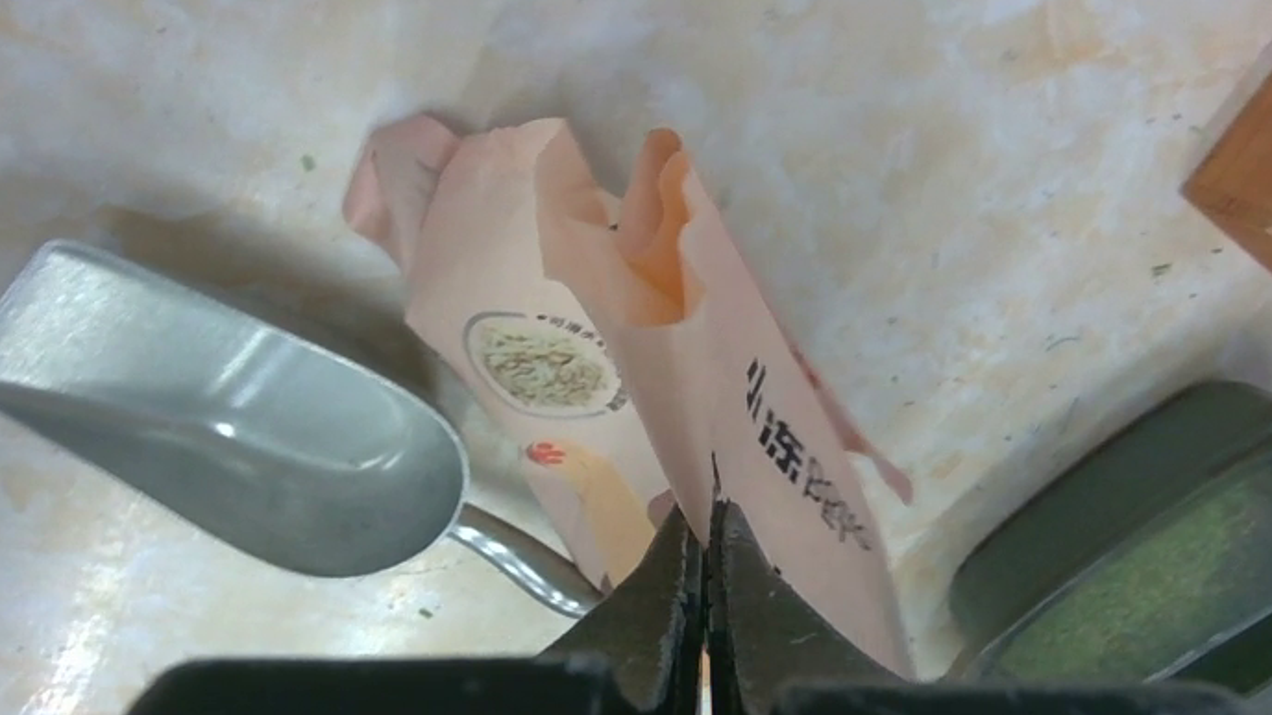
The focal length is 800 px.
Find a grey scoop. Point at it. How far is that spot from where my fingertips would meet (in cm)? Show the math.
Where the fingertips would meet: pixel (708, 523), depth ≈ 14.9 cm
Grey scoop: pixel (246, 424), depth ≈ 27.6 cm
Forward = object depth - fingertip depth = 27.6 - 14.9 = 12.7 cm
Right of the fingertips ≈ -16.1 cm
Down from the fingertips ≈ -1.8 cm
Distance = √(forward² + right² + down²) = √(12.7² + (-16.1)² + (-1.8)²) = 20.6 cm
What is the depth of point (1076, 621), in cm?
41.0
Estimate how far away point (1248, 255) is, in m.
0.42
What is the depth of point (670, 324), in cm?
13.8
